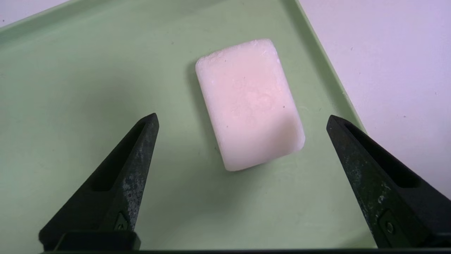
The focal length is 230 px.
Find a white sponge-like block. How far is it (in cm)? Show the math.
Position in the image: (248, 102)
Edges: (232, 46), (268, 160)
Span in the image = √((268 − 232)² + (160 − 46)²) = 120 px
Physical span ≈ 8.2 cm
Depth = focal length × physical span ÷ span in the image = 230 × 8.2 ÷ 120 = 15.7 cm
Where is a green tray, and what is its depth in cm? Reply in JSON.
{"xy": [70, 105], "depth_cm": 17.8}
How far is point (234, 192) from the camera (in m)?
0.174
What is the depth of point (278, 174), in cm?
17.6
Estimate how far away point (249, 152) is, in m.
0.150
